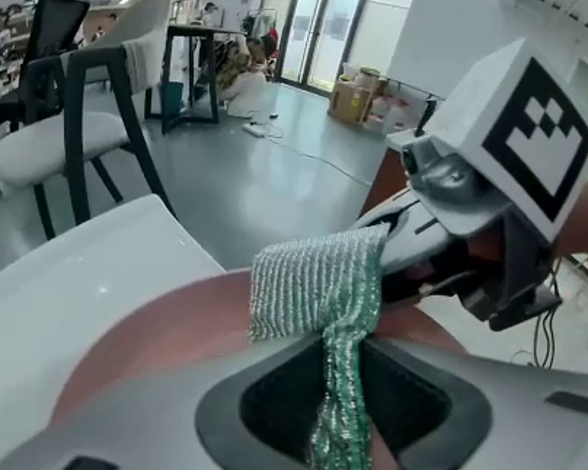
(1) which is deeper point (529,218) or point (200,105)
Solution: Point (200,105)
(2) Range to point (316,280), in metres?
Solution: 0.11 m
(3) Guess how far point (350,106) is from the lens. [metres]
Solution: 2.58 m
(4) Is the camera closer to point (211,136) than to point (434,274)? Yes or no?
Solution: No
(5) Distance of point (368,83) from camera < 2 m? Yes or no?
Solution: No
